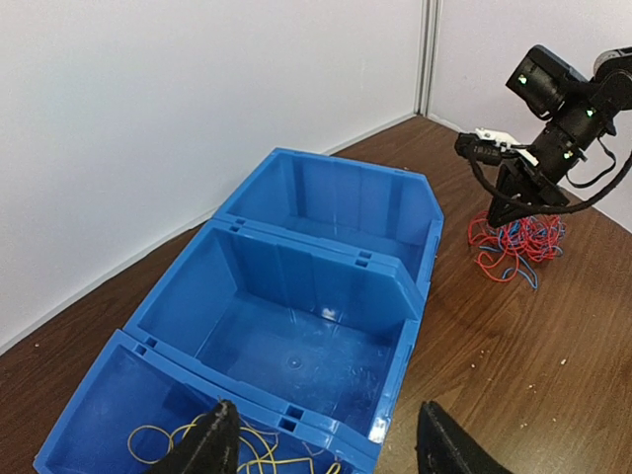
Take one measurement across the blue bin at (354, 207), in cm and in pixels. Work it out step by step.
Physical size ≈ 24.1 cm
Opposite edges: (254, 172), (439, 242)
Size in the image = √((439 - 254)² + (242 - 172)²) = 198 px
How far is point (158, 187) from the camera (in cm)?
46.0
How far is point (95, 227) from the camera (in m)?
0.415
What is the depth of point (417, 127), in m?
0.701
